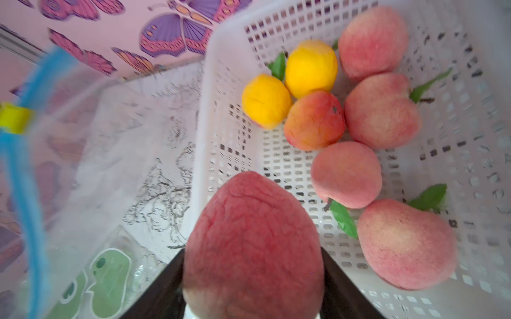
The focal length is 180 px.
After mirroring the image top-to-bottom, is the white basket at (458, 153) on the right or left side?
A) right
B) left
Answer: A
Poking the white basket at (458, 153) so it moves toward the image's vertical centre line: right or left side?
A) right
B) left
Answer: A
